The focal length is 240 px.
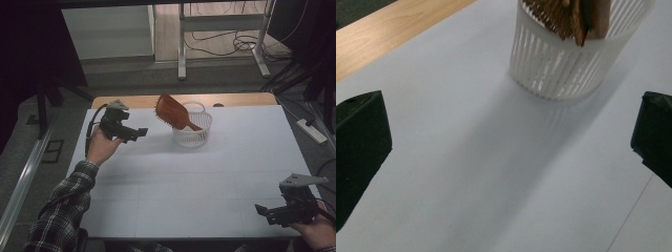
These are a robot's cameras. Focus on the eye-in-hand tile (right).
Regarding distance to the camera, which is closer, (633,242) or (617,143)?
(633,242)

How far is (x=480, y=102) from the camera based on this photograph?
0.259 metres

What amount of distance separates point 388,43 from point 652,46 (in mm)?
349

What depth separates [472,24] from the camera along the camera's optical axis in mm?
316

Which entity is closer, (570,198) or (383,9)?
(570,198)

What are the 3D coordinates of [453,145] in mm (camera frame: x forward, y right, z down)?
(232, -48, 19)

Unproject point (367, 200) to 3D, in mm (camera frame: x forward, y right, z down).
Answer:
(200, -114, 63)

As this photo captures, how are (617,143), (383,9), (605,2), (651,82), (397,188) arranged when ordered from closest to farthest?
(605,2), (397,188), (617,143), (651,82), (383,9)

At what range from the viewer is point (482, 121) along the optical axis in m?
0.248

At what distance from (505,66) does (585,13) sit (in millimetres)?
142

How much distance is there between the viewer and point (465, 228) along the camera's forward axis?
19.8 cm

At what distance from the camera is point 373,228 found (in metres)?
0.190

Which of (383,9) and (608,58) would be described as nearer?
(608,58)

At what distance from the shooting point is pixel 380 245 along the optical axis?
0.185 meters

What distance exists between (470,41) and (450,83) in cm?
7.0

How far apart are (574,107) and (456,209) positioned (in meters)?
0.161

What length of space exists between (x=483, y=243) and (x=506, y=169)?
65mm

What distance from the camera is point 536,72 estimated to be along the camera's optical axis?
238mm

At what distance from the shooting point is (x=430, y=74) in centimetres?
27.0

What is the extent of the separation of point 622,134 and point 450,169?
179 mm

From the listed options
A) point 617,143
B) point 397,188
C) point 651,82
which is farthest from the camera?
point 651,82

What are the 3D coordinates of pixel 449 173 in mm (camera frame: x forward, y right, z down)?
(219, -49, 43)

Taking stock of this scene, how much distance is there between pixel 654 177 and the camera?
0.238m
